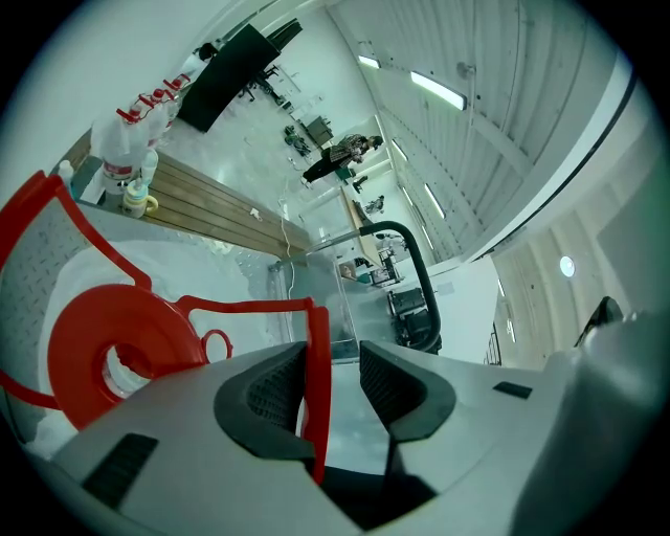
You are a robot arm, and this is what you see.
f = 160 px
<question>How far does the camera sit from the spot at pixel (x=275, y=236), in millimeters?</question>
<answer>1397</answer>
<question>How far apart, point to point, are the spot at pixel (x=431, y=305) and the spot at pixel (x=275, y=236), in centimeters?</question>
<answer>132.4</answer>
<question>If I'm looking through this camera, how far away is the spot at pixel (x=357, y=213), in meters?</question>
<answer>2.095</answer>
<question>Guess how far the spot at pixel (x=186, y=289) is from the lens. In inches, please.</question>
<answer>15.4</answer>
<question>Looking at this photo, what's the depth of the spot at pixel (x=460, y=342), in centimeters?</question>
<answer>289.5</answer>
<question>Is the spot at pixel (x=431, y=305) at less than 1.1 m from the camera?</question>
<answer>yep</answer>
